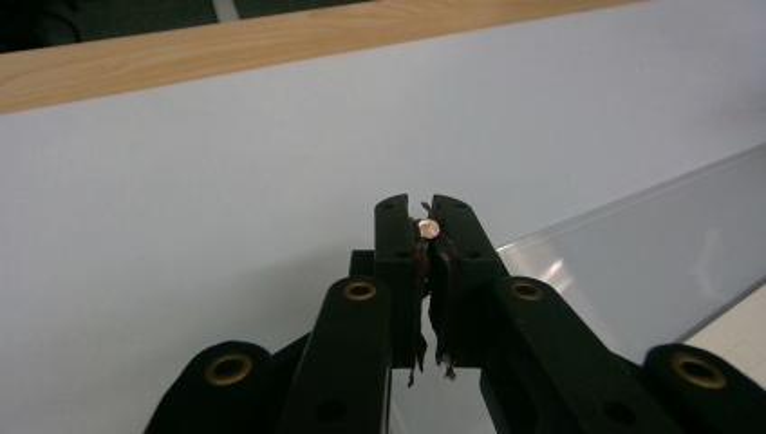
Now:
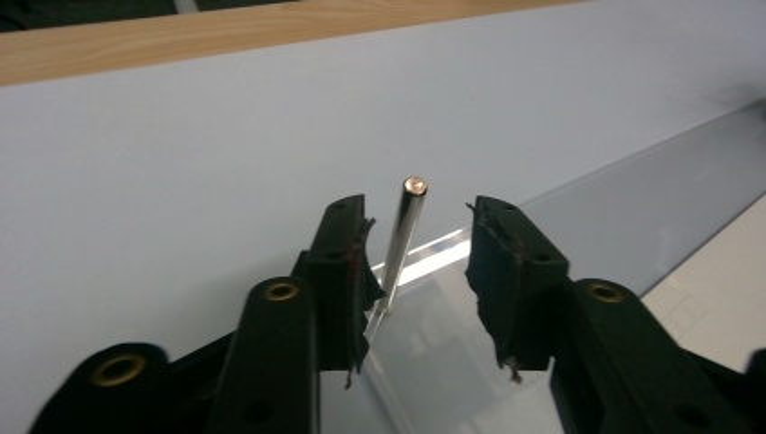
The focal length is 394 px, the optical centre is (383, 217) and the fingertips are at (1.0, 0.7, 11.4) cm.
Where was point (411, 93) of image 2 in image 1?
[438, 105]
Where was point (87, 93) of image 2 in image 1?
[110, 113]
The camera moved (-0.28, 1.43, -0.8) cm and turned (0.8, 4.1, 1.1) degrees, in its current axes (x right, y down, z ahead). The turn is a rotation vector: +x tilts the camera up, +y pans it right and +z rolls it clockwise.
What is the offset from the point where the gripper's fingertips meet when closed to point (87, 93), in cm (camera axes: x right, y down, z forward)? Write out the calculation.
In image 1: (110, 113)
Lens distortion: small
With the camera's turn undone = (110, 113) rotated by (-0.8, -4.1, -1.1) degrees = (65, 119)
Parallax in y = 119 − 93 = 26 px
Pixels from centre = 119 − 217 = -98 px
Depth = (focal length × move down − pixels from centre × move ahead) / parallax = (394 × 1.43 − (-98) × (-0.8)) / 26 = (563.42 − 78.4) / 26 = 485.02 / 26 = 18.7 cm
Right of the camera ≈ -14.2 cm
Down from the camera ≈ -6.0 cm
From the fingertips = (right, down, depth) − fingertips = (-14.2, -6.0, 18.7) − (1.0, 0.7, 11.4) = (-15.2, -6.7, 7.3) cm
Would the fingertips close on that exact spot? no
